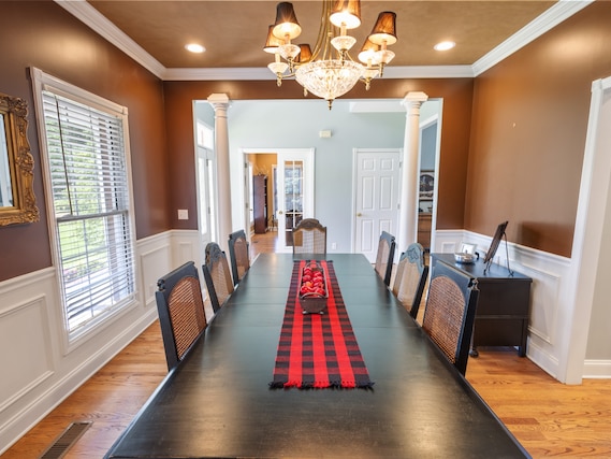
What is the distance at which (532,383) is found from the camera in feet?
7.37

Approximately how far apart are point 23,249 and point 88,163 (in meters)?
0.80

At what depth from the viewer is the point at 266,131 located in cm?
549

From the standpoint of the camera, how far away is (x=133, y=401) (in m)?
2.01

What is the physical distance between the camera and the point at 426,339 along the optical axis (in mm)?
1388

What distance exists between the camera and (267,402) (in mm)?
972

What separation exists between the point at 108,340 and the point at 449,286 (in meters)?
2.58

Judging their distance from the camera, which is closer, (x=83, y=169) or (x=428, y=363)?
(x=428, y=363)

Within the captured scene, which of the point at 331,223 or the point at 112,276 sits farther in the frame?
the point at 331,223

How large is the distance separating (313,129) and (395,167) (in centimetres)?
161

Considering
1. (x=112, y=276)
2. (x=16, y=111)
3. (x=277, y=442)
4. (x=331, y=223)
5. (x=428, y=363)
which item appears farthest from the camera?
(x=331, y=223)

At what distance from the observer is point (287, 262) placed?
8.88ft

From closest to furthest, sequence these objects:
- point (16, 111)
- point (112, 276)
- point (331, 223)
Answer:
1. point (16, 111)
2. point (112, 276)
3. point (331, 223)

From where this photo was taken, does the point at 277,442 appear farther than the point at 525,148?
No

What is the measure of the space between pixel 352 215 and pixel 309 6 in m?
3.74

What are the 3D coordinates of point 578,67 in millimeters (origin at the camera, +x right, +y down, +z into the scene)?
(1811, -1079, 2068)

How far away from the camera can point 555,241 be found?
7.39ft

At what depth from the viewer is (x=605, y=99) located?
6.27 feet

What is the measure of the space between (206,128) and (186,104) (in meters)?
1.42

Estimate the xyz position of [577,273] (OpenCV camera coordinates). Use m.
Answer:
(1.82, 0.30, 2.09)

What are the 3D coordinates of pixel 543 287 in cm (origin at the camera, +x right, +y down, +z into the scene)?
(183, 44, 238)

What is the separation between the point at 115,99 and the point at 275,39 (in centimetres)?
171

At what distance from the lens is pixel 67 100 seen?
6.66ft
